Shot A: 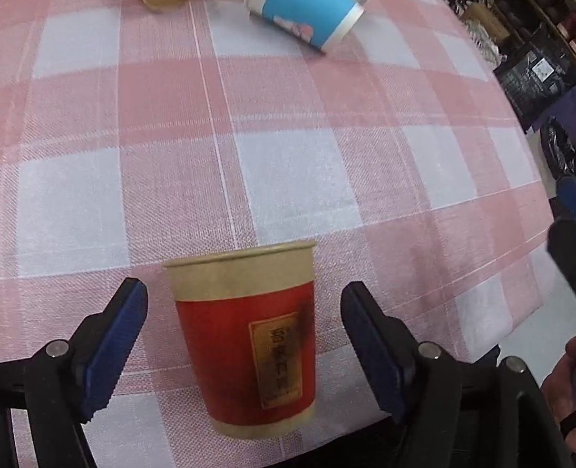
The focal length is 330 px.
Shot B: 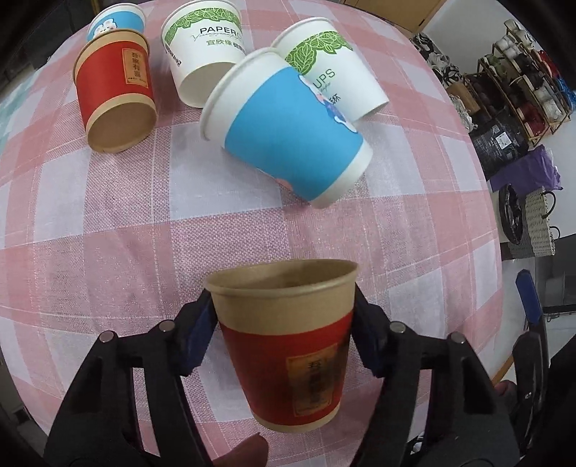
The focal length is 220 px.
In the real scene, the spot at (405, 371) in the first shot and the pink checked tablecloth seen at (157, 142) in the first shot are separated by 18.4 centimetres, point to point.
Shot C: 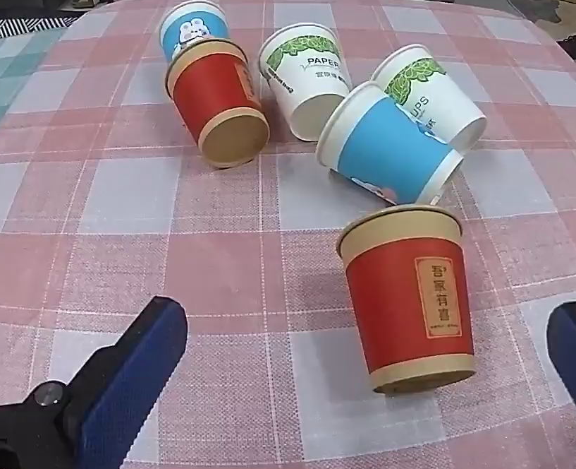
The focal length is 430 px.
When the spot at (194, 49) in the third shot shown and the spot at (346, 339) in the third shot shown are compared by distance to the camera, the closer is the spot at (346, 339) in the third shot shown.
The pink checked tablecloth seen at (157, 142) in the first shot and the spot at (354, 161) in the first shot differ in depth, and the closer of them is the pink checked tablecloth seen at (157, 142) in the first shot.
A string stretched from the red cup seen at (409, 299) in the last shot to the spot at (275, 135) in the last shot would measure 20.4 centimetres.
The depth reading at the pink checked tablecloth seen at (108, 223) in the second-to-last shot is 11.1 centimetres.
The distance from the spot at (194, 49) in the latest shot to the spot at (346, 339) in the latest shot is 23.9 centimetres.
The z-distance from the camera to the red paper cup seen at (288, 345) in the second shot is 7.2 centimetres.
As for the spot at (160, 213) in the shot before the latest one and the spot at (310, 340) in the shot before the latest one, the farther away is the spot at (160, 213) in the shot before the latest one.
